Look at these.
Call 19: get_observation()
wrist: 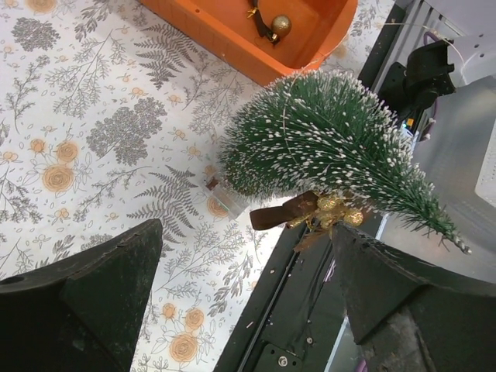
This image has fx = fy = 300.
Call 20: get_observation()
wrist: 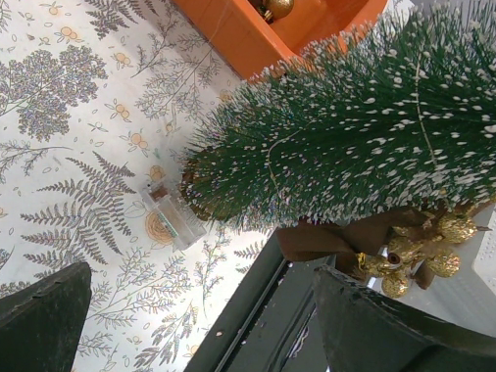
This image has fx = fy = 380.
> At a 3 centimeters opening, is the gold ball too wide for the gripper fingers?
no
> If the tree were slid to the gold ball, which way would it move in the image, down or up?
down
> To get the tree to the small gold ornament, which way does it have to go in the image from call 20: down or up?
down
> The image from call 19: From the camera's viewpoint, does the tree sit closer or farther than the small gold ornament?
closer
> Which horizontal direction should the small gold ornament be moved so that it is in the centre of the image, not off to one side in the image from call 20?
left
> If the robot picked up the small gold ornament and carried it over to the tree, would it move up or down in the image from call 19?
down
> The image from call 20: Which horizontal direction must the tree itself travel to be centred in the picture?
left
